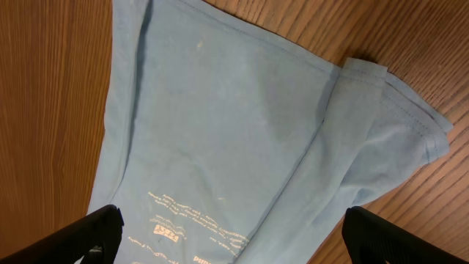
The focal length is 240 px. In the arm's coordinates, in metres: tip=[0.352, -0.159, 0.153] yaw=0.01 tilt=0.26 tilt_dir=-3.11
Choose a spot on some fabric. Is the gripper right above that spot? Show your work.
Fabric: pixel (261, 138)
Spot straight below the gripper: (275, 101)
Offset right in the picture: about -0.011 m
Offset up in the picture: about -0.042 m
Picture right, in the arm's axes = (cos(yaw), sin(yaw)) = (cos(0.01), sin(0.01)) = (1.000, 0.010)
Picture up, in the arm's axes = (-sin(yaw), cos(yaw)) = (-0.010, 1.000)
Move = offset right * picture right + offset up * picture up = -0.011 * (1.000, 0.010) + (-0.042) * (-0.010, 1.000) = (-0.011, -0.042) m
Goal = tip + move = (0.352, -0.159) + (-0.011, -0.042) = (0.341, -0.201) m
Length of the move = sqrt((-0.011)^2 + (-0.042)^2) = 0.043 m
Lined up (within 0.02 m)? 0.043 >= 0.02, so no
